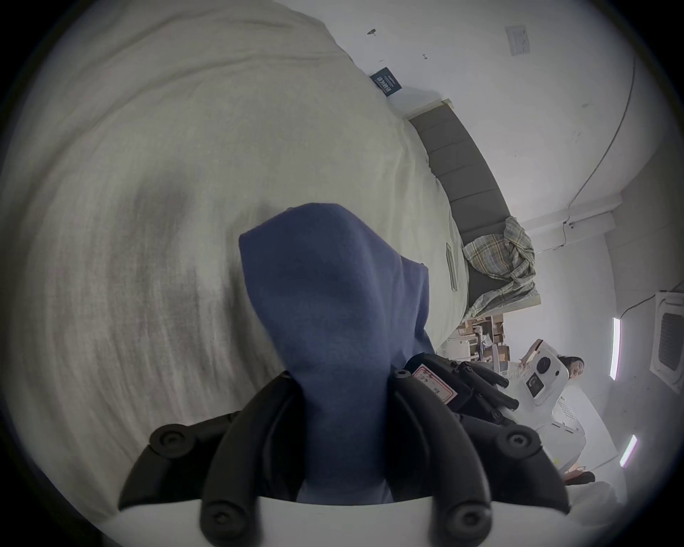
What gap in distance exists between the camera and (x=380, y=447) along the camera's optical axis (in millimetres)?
67

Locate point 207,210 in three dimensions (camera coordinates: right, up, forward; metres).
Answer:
(-0.070, 0.033, 0.087)

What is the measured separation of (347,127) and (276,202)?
0.208 m

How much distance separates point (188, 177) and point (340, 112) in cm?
25.9

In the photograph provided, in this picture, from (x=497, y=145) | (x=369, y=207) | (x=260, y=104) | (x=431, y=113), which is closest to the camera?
(x=260, y=104)

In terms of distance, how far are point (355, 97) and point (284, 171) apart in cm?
35.0

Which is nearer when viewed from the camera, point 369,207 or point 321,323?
point 321,323

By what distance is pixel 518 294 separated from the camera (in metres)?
0.583

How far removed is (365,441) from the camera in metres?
0.068

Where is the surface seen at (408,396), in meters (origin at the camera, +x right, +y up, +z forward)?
(0.026, -0.049, 0.068)

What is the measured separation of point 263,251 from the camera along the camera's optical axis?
0.083 metres

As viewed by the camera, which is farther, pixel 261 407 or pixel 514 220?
pixel 514 220

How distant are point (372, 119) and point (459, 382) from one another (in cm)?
46.9

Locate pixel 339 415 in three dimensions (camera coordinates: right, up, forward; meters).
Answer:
(-0.001, -0.058, 0.071)

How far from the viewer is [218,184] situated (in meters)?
0.093

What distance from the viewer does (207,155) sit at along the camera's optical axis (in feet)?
0.285

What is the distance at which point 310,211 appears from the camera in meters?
0.083

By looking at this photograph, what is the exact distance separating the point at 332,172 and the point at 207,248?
150 millimetres

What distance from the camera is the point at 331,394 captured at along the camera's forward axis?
73 millimetres

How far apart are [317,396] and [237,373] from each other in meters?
0.045

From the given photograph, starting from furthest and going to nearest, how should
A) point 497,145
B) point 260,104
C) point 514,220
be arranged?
point 497,145 > point 514,220 > point 260,104

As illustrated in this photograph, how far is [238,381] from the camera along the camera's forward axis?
0.085 m
